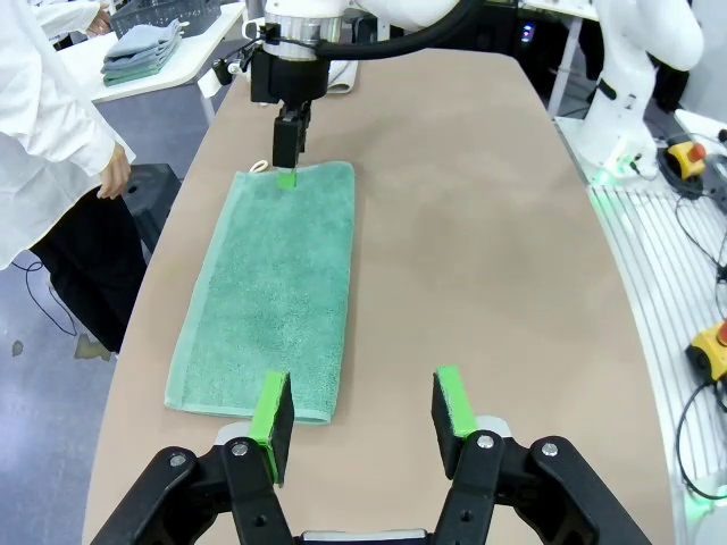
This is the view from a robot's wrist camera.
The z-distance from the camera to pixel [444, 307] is four hundred thirty-six millimetres.
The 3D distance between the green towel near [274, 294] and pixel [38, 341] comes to one thousand six hundred fifty-seven millimetres.
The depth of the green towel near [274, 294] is four hundred forty-two millimetres.
